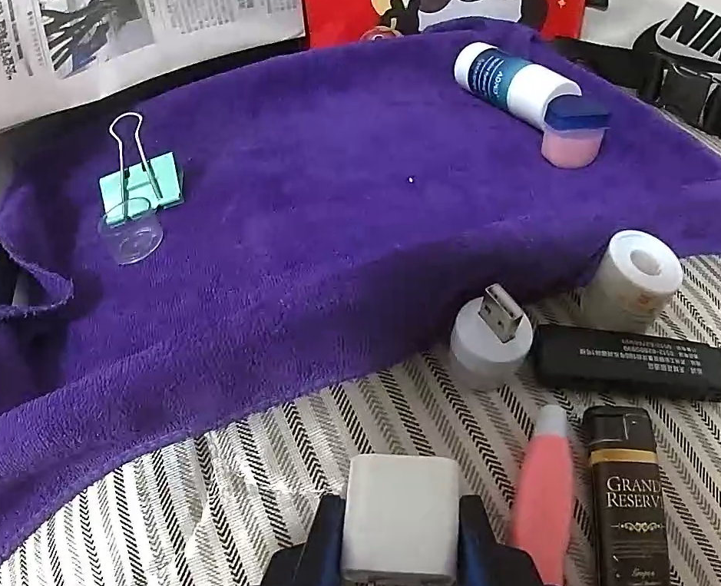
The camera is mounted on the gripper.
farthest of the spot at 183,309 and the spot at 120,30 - The spot at 120,30
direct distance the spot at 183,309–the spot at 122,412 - 0.062 meters
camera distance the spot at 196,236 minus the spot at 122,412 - 0.086 meters
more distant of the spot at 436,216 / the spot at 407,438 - The spot at 436,216
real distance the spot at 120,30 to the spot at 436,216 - 0.214 meters
